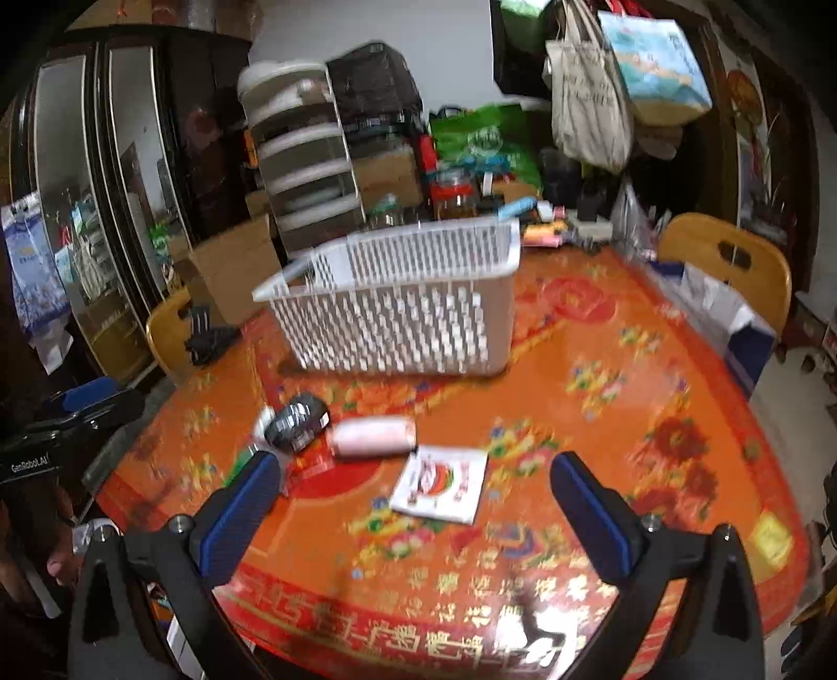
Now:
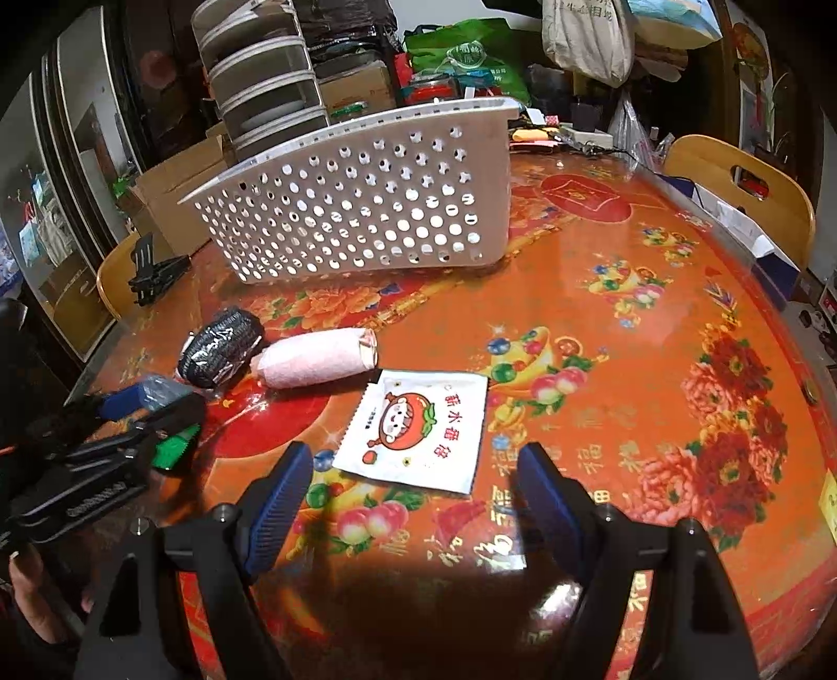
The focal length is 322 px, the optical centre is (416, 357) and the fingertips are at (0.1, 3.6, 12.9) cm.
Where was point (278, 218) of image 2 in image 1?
[340, 329]
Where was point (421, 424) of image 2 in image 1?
[445, 481]
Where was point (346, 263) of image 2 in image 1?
[391, 367]
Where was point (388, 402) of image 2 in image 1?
[424, 467]
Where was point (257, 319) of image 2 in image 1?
[322, 401]
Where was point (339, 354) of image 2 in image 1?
[393, 436]
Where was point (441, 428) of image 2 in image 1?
[457, 484]
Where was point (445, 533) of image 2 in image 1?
[457, 547]
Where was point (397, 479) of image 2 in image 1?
[428, 514]
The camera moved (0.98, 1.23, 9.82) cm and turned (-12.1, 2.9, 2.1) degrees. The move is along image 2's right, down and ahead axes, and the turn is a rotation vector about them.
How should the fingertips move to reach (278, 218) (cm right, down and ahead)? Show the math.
In image 1: (340, 329)
Lens distortion: too large to triangulate
Depth ≈ 21.9 cm
Right of the camera ≈ -10.9 cm
Down from the camera ≈ -10.9 cm
From the fingertips = (right, down, depth) - fingertips = (-10.9, -10.9, 21.9) - (0.1, 3.6, 12.9) = (-11.0, -14.5, 9.0) cm
Between the fingers? no
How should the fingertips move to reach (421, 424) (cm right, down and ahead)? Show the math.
In image 1: (445, 481)
Lens distortion: too large to triangulate
Depth ≈ 15.2 cm
Right of the camera = (x - centre x) * depth / focal length = (421 - 416) * 15.2 / 322 = 0.2 cm
Down from the camera = (y - centre y) * depth / focal length = (424 - 357) * 15.2 / 322 = 3.2 cm
From the fingertips = (right, down, depth) - fingertips = (0.2, 3.2, 15.2) - (0.1, 3.6, 12.9) = (0.1, -0.4, 2.3) cm
Between the fingers? no
